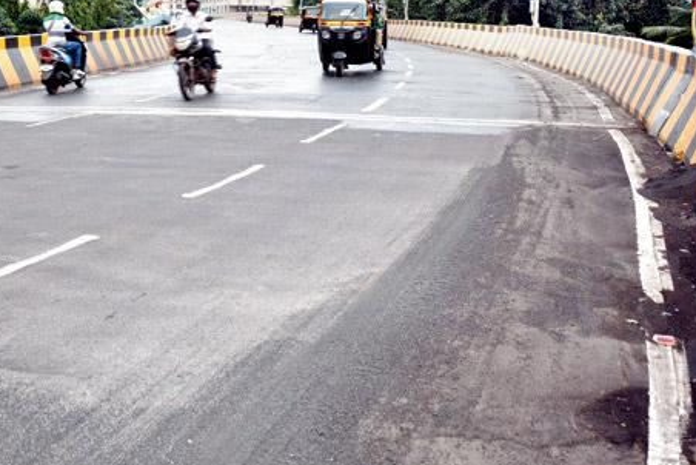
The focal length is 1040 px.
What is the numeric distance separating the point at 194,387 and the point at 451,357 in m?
1.35

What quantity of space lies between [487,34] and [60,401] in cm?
4327

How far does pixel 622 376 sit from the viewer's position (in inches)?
205

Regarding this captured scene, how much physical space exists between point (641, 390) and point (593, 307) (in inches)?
53.3

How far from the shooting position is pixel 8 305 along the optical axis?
19.7 feet

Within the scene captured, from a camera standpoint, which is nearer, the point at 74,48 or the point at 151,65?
the point at 74,48

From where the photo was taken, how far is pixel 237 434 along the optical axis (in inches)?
172

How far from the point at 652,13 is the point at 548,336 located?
56.6 m

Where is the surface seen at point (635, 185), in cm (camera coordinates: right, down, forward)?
(284, -47, 1055)

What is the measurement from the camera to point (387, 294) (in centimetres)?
643

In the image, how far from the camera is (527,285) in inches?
266

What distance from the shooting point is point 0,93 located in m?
20.7

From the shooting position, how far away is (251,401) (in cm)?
471

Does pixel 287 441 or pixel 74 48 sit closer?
pixel 287 441

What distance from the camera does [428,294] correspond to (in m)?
6.47

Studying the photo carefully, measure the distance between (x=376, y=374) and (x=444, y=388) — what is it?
34 cm

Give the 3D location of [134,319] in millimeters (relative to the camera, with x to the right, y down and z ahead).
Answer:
(-1196, 488, 5816)

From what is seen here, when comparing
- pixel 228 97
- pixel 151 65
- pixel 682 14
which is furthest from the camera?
pixel 682 14

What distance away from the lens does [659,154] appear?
1277cm

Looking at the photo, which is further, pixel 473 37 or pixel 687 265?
pixel 473 37

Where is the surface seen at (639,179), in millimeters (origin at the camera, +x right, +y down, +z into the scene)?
(2990, -550, 10920)

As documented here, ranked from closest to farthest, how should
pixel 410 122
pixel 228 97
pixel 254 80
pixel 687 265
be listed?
1. pixel 687 265
2. pixel 410 122
3. pixel 228 97
4. pixel 254 80

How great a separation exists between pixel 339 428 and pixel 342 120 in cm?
1143
